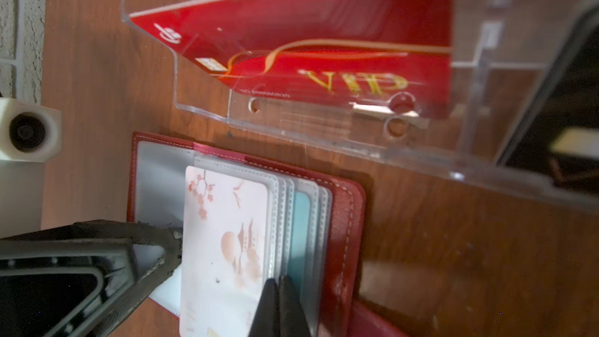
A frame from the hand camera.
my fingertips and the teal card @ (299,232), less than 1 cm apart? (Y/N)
N.
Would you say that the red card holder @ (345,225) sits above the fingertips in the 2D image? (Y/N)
Y.
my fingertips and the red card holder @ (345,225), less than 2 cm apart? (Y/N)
N.
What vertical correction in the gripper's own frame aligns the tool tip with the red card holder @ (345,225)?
Up by 2.2 cm.
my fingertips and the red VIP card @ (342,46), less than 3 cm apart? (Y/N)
N.
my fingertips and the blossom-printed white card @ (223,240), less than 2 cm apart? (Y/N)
N.
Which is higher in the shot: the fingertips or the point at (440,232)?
The point at (440,232).
